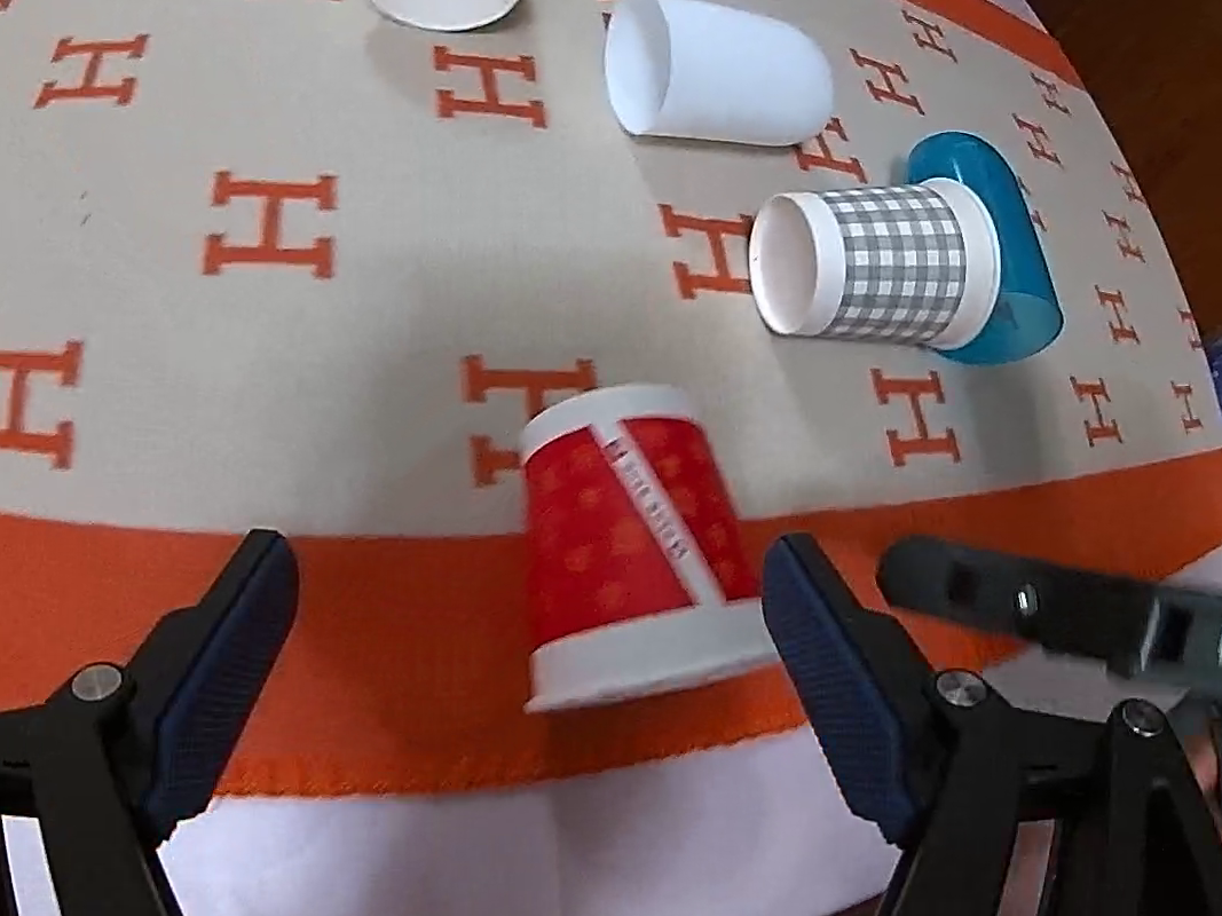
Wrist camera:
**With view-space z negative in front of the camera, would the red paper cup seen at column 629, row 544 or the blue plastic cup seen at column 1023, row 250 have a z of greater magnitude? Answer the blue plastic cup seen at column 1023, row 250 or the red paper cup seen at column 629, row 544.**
the blue plastic cup

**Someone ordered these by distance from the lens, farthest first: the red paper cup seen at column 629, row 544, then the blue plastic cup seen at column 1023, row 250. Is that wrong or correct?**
wrong

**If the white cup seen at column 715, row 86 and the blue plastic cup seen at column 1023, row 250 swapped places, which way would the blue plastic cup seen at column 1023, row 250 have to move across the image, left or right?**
left

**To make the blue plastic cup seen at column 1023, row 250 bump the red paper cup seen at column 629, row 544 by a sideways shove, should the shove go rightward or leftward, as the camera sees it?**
leftward

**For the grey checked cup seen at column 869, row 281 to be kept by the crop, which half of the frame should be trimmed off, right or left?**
left

